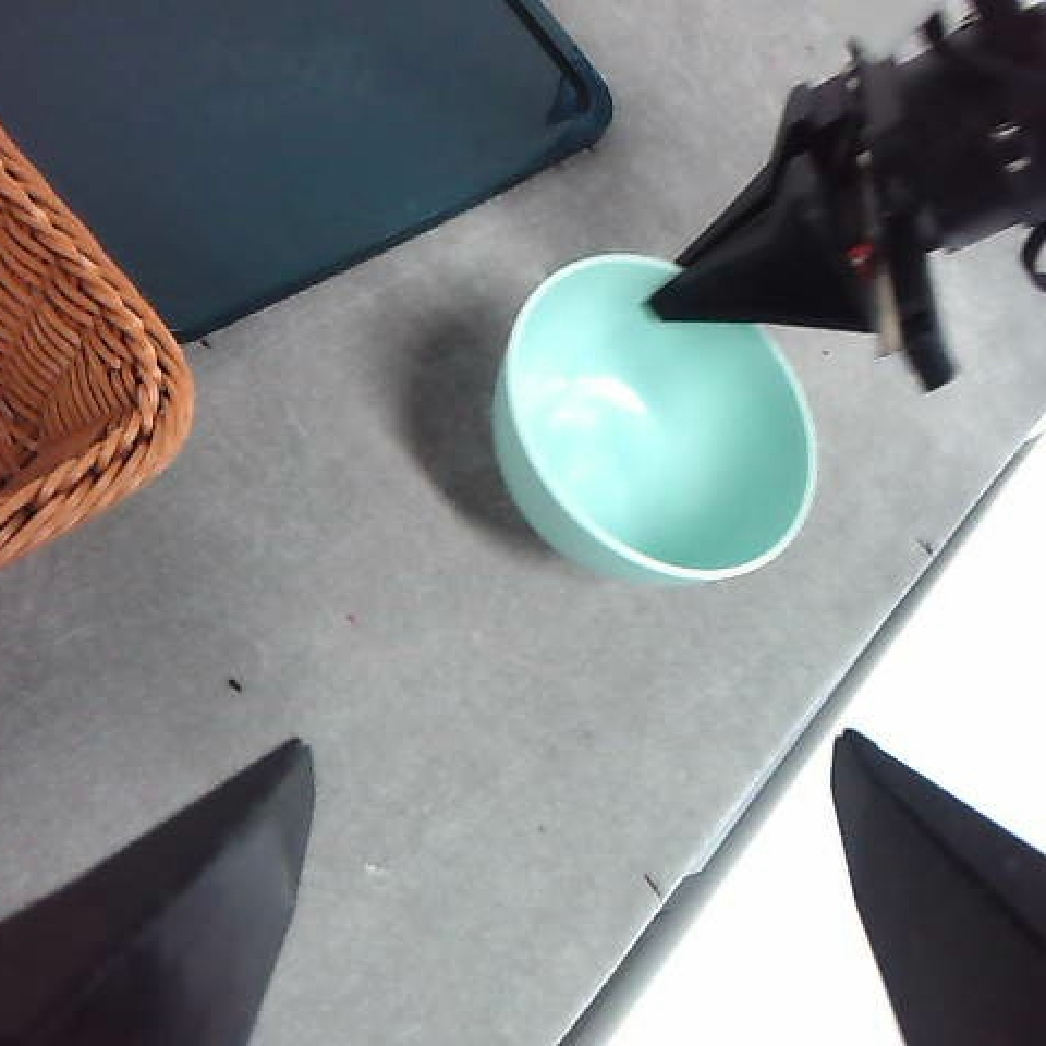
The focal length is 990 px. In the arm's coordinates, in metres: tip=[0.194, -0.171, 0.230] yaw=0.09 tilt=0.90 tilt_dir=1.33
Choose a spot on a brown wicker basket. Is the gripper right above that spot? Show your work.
Brown wicker basket: at (25, 382)
Spot straight below the gripper: (314, 926)
Offset right in the picture ≈ -0.106 m
Offset up in the picture ≈ 0.145 m
Picture right, in the arm's axes = (cos(yaw), sin(yaw)) = (cos(0.09), sin(0.09)) = (0.996, 0.090)
Picture up, in the arm's axes = (-sin(yaw), cos(yaw)) = (-0.090, 0.996)
Move = offset right · picture right + offset up · picture up = -0.106 · (0.996, 0.090) + 0.145 · (-0.090, 0.996) = (-0.119, 0.135) m
Goal = tip + move = (0.194, -0.171) + (-0.119, 0.135) = (0.075, -0.036) m
Distance to move = √((-0.119)² + 0.135²) = 0.180 m
Lined up (within 0.02 m)? 0.180 ≥ 0.02, so no
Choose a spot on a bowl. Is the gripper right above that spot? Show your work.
Bowl: at (654, 441)
Spot straight below the gripper: (314, 926)
Offset right in the picture ≈ 0.112 m
Offset up in the picture ≈ 0.184 m
Picture right, in the arm's axes = (cos(yaw), sin(yaw)) = (cos(0.09), sin(0.09)) = (0.996, 0.090)
Picture up, in the arm's axes = (-sin(yaw), cos(yaw)) = (-0.090, 0.996)
Move = offset right · picture right + offset up · picture up = 0.112 · (0.996, 0.090) + 0.184 · (-0.090, 0.996) = (0.095, 0.193) m
Goal = tip + move = (0.194, -0.171) + (0.095, 0.193) = (0.289, 0.022) m
Distance to move = √(0.095² + 0.193²) = 0.215 m
Lined up (within 0.02 m)? 0.215 ≥ 0.02, so no
